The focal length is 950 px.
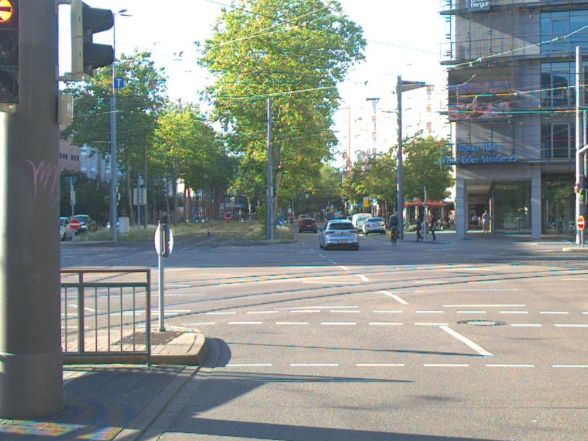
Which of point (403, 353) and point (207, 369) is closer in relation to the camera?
point (207, 369)

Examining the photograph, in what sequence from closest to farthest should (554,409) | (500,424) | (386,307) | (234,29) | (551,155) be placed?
(500,424), (554,409), (386,307), (551,155), (234,29)

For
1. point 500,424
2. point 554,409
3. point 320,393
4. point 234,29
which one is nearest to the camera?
point 500,424

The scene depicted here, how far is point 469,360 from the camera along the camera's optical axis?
34.0 ft

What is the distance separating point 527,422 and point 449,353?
12.3 ft

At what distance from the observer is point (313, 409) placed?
773cm

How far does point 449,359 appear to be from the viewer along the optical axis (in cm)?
1043

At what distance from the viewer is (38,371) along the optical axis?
747 cm

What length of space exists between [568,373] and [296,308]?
779 centimetres

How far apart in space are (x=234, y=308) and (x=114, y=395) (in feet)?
28.6

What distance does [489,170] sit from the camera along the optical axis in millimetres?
63251

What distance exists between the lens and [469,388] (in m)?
8.58

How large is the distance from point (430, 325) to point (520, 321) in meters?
1.68

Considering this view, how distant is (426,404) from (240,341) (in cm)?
453

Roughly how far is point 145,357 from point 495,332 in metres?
5.07

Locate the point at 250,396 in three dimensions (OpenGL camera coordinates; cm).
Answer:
(-38, -147, -835)

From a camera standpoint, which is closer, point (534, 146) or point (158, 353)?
point (158, 353)

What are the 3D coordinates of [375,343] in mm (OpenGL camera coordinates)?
(1006, -1456, -11688)

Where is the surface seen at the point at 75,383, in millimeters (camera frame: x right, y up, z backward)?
(-2024, -1444, -9018)

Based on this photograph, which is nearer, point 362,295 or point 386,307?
point 386,307

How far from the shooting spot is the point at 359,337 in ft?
40.6

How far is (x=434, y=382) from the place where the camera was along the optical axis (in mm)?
8918

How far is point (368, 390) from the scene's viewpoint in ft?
28.1
